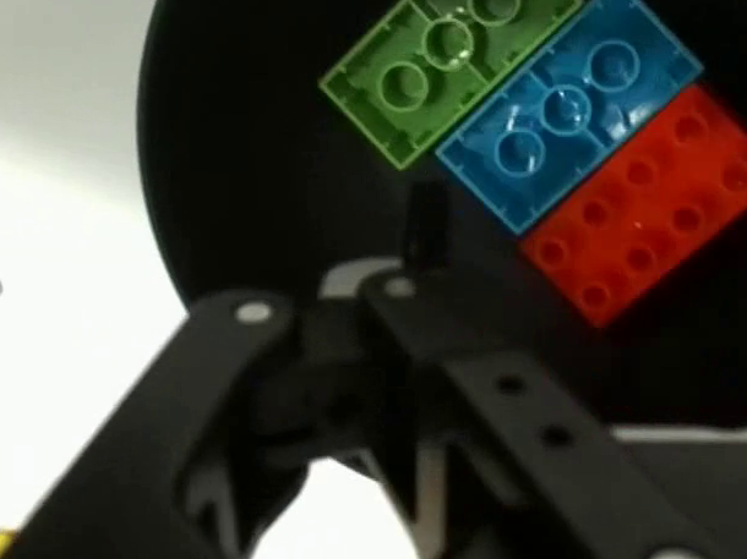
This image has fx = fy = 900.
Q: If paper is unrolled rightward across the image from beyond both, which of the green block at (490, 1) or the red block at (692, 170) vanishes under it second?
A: the red block
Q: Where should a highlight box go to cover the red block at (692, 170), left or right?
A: right
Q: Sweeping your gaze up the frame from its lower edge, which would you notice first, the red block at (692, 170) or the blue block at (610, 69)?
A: the red block
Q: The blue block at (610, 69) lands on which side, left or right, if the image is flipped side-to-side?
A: left
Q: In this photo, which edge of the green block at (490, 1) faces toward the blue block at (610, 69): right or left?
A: right
